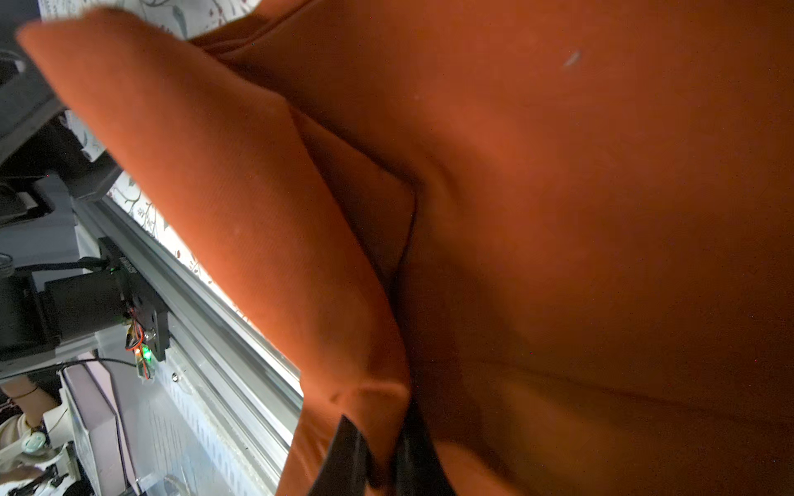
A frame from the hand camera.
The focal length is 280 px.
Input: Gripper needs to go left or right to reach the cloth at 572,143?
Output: Right.
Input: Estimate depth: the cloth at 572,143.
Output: 6.5 centimetres.
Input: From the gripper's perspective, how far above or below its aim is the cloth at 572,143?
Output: Up by 7.8 centimetres.
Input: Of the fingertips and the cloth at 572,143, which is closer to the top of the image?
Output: The cloth at 572,143.
